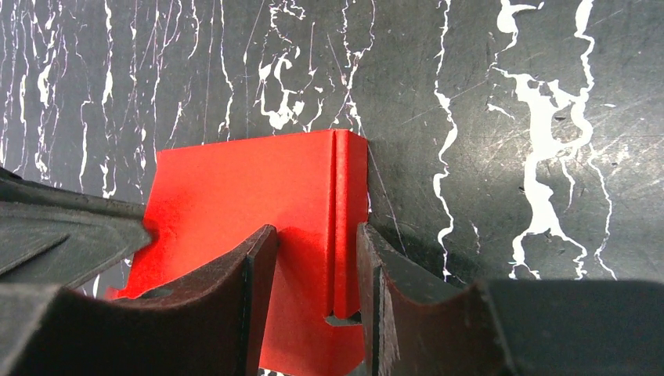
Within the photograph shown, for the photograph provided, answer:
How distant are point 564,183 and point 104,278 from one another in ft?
1.099

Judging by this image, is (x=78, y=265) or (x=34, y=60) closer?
(x=78, y=265)

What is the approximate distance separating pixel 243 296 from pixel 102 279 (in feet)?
0.877

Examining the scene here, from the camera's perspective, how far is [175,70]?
0.784ft

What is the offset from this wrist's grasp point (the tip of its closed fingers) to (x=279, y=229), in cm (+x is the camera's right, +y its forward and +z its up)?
(-1.6, 0.2, 0.1)

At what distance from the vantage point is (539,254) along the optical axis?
13.0 cm

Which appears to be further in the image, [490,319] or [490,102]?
[490,102]

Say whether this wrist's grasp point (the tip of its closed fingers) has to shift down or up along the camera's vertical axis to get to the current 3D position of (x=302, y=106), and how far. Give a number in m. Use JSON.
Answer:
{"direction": "up", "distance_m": 0.064}

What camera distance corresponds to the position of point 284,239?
0.490ft

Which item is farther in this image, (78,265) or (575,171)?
(78,265)

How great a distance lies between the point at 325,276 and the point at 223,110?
13.3 cm

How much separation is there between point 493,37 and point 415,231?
8.7 cm

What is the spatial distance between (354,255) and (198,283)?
76mm

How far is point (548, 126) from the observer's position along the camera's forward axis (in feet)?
0.420

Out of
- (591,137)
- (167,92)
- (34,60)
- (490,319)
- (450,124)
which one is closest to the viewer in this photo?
(490,319)

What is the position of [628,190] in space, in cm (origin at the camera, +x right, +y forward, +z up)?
(10.3, 11.6, 0.0)

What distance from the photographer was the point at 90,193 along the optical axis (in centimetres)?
30.0

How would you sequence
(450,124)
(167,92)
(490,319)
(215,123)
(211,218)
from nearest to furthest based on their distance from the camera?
(490,319) < (450,124) < (211,218) < (215,123) < (167,92)

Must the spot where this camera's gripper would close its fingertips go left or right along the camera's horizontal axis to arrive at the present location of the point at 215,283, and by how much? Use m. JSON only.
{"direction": "left", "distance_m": 0.020}

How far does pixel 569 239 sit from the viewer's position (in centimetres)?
12.5

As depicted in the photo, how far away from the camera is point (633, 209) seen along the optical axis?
0.116 metres

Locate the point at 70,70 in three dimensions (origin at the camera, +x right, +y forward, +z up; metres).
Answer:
(-0.247, 0.317, 0.114)

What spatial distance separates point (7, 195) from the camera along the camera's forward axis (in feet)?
0.572

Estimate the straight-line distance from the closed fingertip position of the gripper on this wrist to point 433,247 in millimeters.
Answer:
53

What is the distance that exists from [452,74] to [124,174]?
0.843 ft

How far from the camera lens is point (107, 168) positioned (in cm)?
28.5

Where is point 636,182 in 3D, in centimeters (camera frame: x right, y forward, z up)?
(10.4, 11.5, 0.3)
